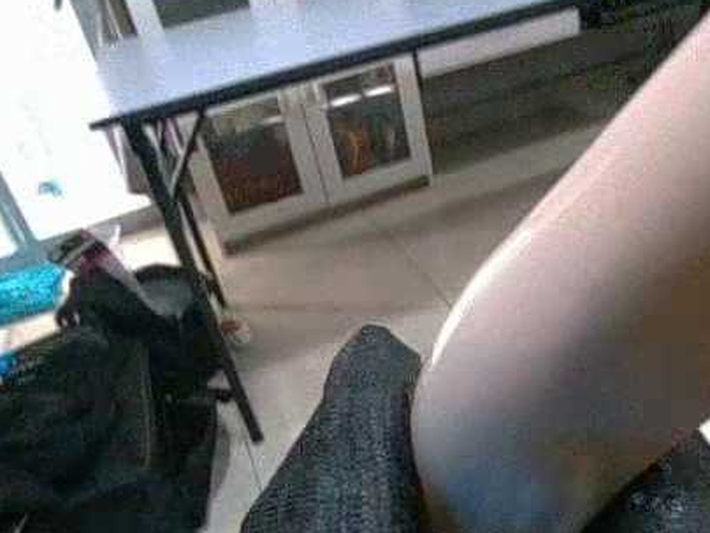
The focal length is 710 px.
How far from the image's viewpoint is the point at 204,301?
48.61 inches

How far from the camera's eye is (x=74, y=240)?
150.3cm

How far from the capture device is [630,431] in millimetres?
58

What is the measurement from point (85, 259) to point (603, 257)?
5.091 feet

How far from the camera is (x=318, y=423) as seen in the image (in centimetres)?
6.8

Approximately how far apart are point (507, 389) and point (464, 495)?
0.040ft

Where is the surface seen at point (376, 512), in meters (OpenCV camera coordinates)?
(0.002, 0.020, 0.056)

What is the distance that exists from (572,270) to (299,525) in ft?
0.10

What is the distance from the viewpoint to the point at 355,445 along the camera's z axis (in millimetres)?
63

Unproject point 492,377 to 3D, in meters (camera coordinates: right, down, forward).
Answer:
(0.012, 0.010, 0.061)

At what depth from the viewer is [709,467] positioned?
6.1 centimetres

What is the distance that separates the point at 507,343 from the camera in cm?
6.0

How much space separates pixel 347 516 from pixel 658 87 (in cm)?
4.6

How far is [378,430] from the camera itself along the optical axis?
6.6cm

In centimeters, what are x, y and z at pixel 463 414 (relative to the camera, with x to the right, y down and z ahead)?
(1.0, 1.3, 6.3)

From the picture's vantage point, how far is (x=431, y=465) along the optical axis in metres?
0.07
